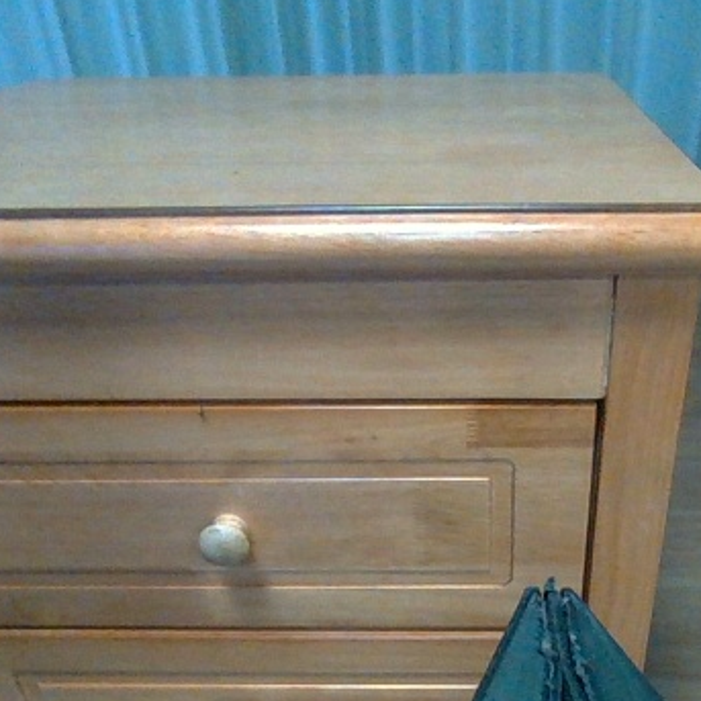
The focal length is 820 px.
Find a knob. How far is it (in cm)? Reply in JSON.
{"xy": [223, 542], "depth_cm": 41.4}
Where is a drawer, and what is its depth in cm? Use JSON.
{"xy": [260, 516], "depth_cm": 42.5}
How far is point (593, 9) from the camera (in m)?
1.48
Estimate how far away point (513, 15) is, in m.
1.45
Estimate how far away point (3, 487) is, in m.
0.42
